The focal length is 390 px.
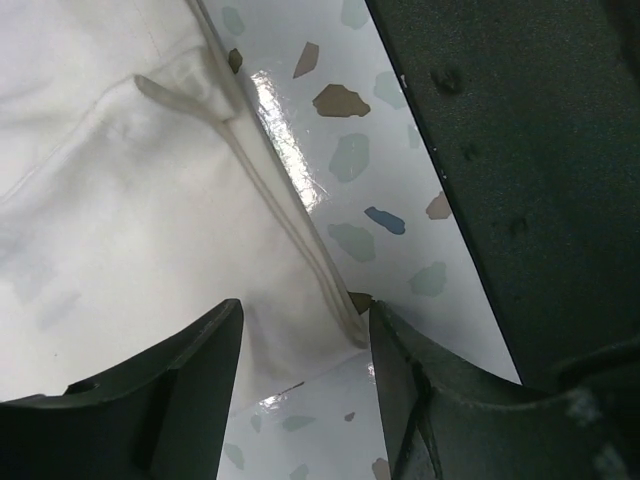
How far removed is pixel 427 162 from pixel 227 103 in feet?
0.244

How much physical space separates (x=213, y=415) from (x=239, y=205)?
78mm

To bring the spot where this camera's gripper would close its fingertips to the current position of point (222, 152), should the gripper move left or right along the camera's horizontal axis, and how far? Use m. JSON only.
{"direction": "left", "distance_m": 0.032}

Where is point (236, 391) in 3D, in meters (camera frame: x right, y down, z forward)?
(-0.039, 0.065, 0.169)

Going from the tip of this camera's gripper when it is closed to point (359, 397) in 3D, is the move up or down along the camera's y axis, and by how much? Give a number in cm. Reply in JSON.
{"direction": "down", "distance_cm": 3.9}

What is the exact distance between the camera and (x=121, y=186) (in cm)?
16.1

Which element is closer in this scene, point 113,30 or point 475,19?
point 475,19

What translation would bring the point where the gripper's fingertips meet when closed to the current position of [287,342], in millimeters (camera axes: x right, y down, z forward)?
(-8, 17, 13)

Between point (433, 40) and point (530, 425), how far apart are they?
0.124 metres

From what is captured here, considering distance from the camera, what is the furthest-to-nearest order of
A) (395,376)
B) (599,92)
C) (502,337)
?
(502,337)
(599,92)
(395,376)

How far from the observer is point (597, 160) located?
0.125m

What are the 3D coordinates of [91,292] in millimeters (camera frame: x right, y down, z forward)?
(-107, 22, 175)

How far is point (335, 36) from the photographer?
0.450ft

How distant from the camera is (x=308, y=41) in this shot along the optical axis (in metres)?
0.139

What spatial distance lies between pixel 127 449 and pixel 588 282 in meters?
0.142

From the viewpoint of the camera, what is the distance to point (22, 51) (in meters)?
0.162

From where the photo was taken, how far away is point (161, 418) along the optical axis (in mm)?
73

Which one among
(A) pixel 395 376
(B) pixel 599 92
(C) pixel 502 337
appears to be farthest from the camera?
(C) pixel 502 337

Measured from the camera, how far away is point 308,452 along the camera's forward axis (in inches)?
6.60

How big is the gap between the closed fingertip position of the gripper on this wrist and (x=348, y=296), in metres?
0.018

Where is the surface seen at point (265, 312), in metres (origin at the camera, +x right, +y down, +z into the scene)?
(-0.025, 0.028, 0.160)

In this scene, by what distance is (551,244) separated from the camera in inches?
5.23

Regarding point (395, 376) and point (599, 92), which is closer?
point (395, 376)

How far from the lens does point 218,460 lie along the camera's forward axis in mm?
114

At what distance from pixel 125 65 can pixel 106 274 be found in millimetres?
89

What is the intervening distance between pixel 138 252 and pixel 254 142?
71mm

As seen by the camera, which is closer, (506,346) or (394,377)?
(394,377)
